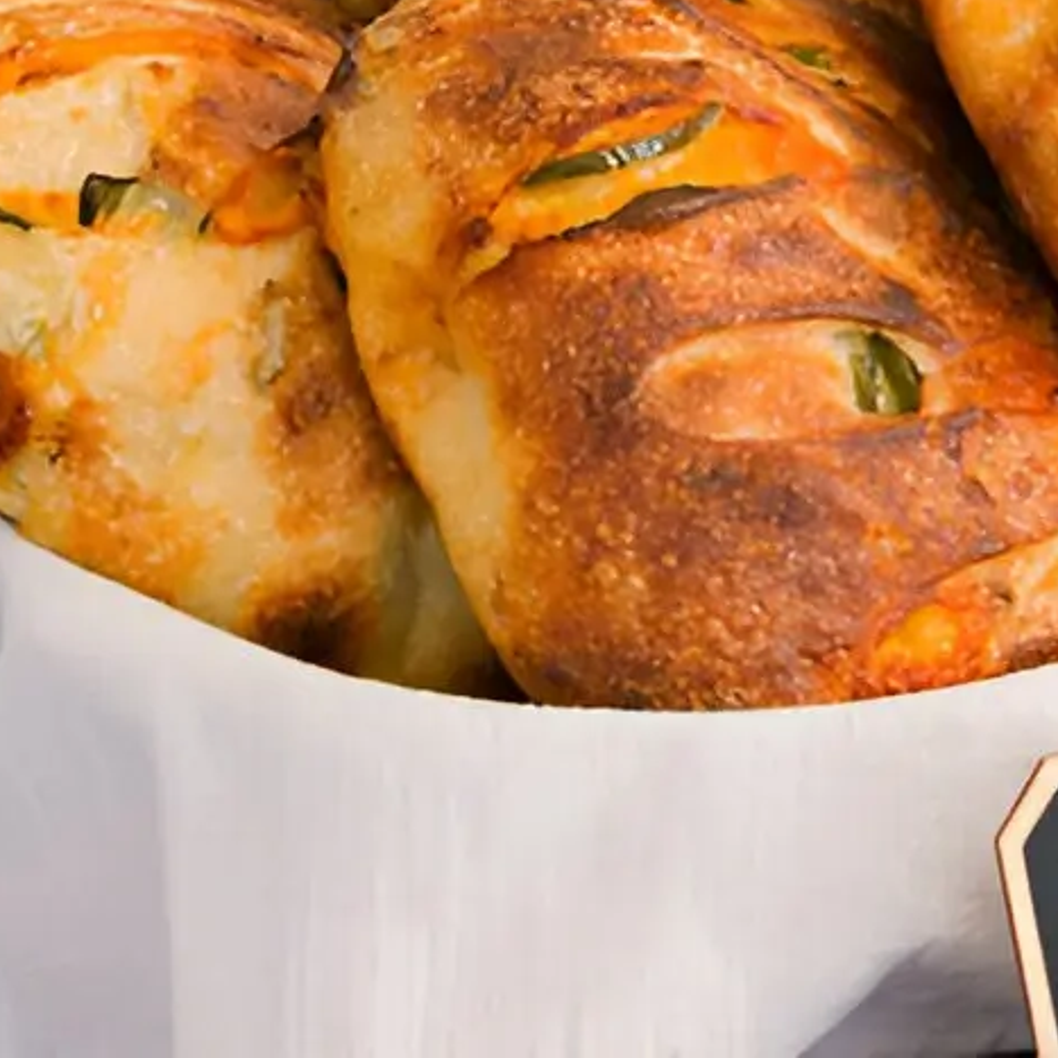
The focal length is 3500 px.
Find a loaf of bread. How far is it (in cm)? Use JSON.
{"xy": [723, 336], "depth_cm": 79.3}
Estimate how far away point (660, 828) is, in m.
0.747
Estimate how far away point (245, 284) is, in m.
0.850
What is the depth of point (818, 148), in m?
0.830
